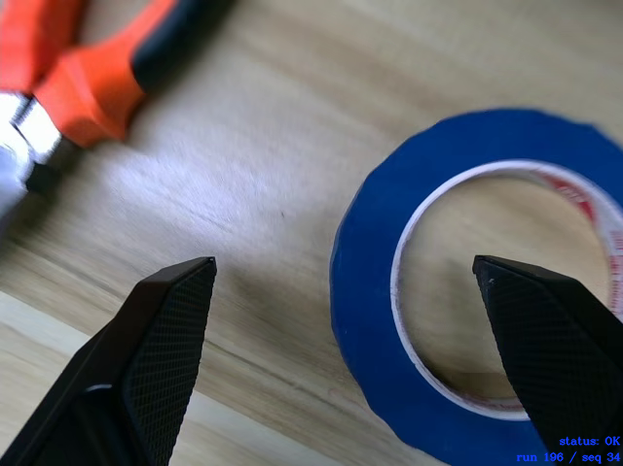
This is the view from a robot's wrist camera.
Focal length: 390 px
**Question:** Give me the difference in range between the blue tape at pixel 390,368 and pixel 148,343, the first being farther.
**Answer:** 2.0 inches

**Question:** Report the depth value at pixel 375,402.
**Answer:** 4.5 inches

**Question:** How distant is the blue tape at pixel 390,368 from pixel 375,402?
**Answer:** 0.4 inches

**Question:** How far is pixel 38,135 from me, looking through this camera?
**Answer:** 4.2 inches

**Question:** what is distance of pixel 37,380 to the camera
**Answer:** 4.7 inches

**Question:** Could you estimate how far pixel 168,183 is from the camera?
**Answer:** 4.8 inches

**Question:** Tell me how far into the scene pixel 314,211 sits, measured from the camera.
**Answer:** 4.8 inches

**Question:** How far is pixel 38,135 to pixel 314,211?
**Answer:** 3.3 inches

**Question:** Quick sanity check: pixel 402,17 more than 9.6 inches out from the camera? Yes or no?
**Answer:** no

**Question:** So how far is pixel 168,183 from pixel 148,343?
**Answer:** 2.7 inches

